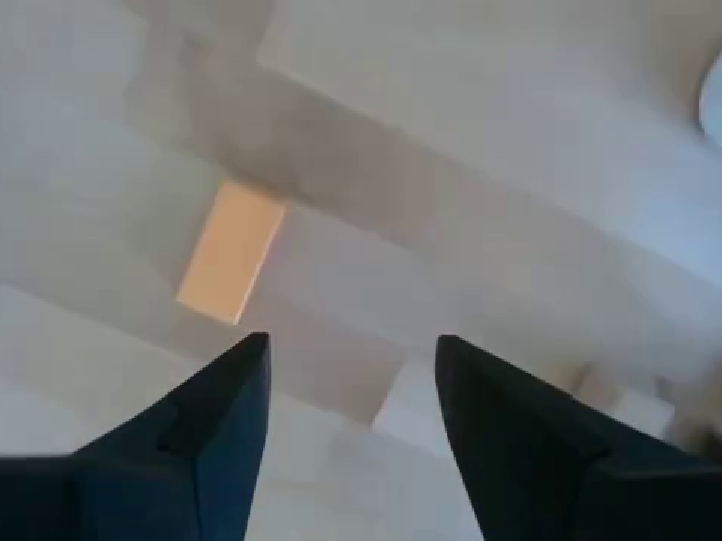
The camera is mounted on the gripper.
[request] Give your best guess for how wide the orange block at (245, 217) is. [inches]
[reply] 1.2
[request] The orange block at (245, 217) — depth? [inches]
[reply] 8.5
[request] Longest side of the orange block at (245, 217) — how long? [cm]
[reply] 6.2
